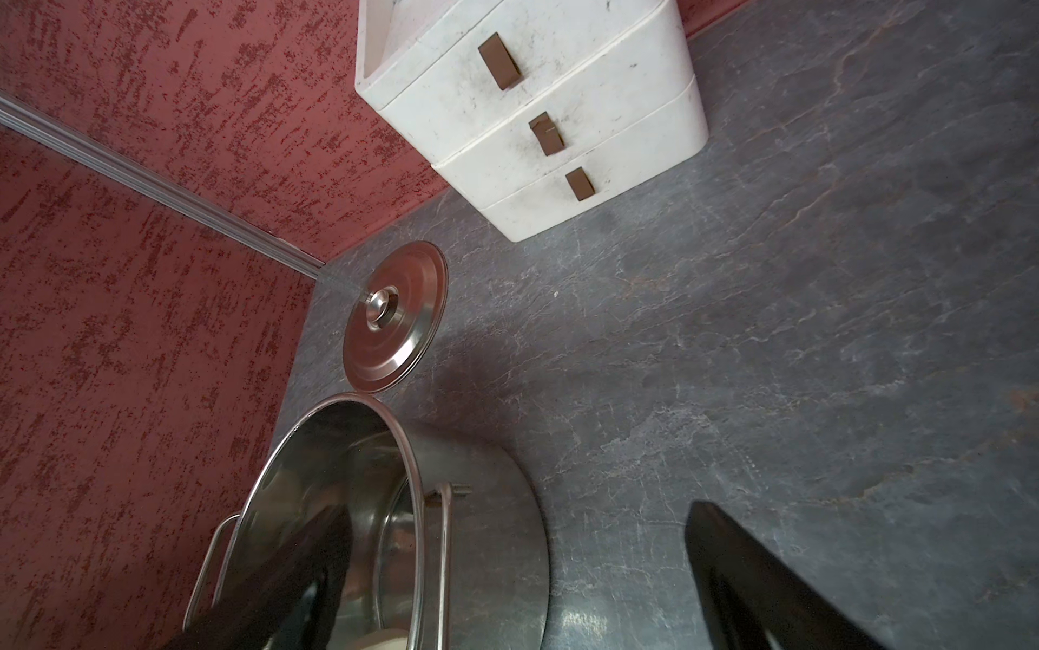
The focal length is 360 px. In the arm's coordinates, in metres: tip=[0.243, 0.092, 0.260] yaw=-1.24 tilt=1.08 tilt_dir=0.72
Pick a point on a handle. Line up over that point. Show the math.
Handle: at (449, 491)
Where the gripper would land: (709, 530)
Gap right in the picture ~ -0.121 m
Gap up in the picture ~ 0.019 m
Picture right, in the arm's axes = (cos(yaw), sin(yaw)) = (cos(-1.24), sin(-1.24)) = (0.325, -0.946)
Picture up, in the arm's axes = (-sin(yaw), cos(yaw)) = (0.946, 0.325)
Move = gap right * picture right + gap up * picture up = -0.121 * (0.325, -0.946) + 0.019 * (0.946, 0.325) = (-0.021, 0.121) m
Target = tip + move = (0.243, 0.092) + (-0.021, 0.121) = (0.222, 0.213) m
Length of the move = sqrt((-0.021)**2 + 0.121**2) = 0.123 m
Lined up before moving (within 0.02 m)? 0.123 >= 0.02, so no
